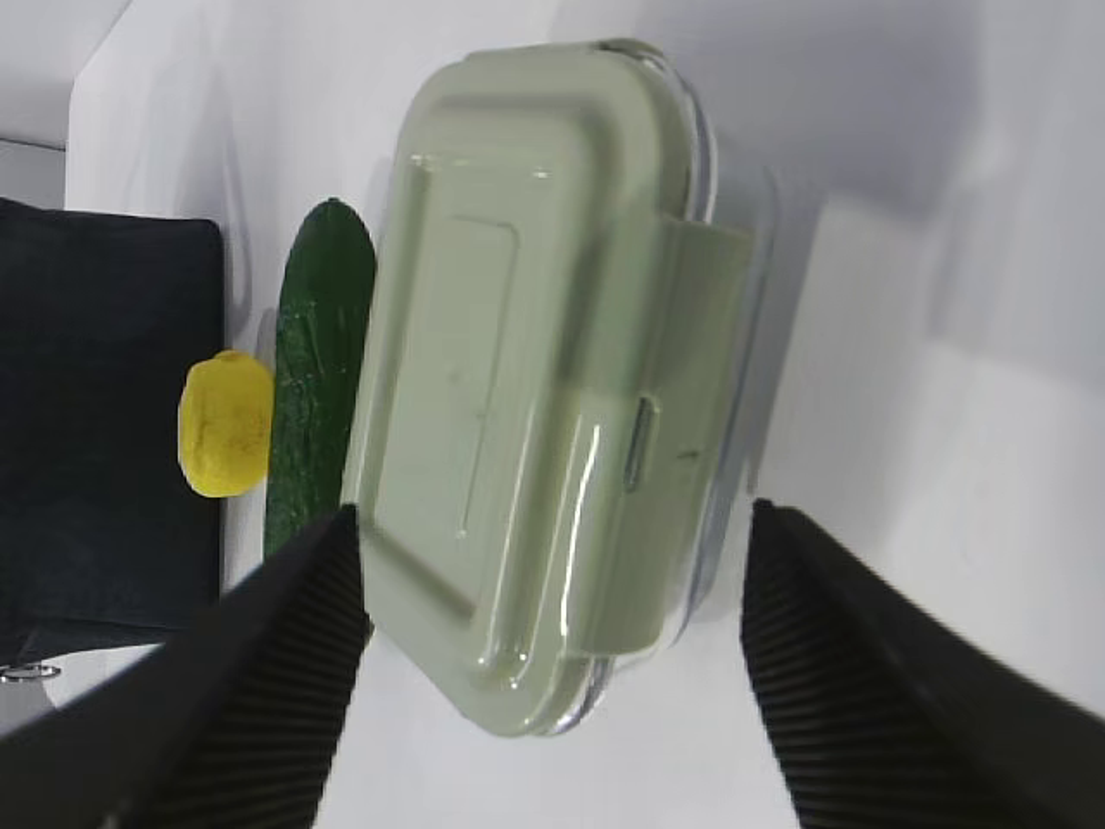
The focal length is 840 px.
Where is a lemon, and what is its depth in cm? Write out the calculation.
Position in the image: (228, 387)
Edges: (225, 351), (225, 496)
Size in pixels = 496 − 351 = 145 px
Real size ≈ 6.8 cm
Depth = focal length × real size ÷ size in pixels = 840 × 6.8 ÷ 145 = 39.4 cm
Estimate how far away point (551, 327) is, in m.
0.16
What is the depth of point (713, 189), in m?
0.15
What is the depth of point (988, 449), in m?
0.15
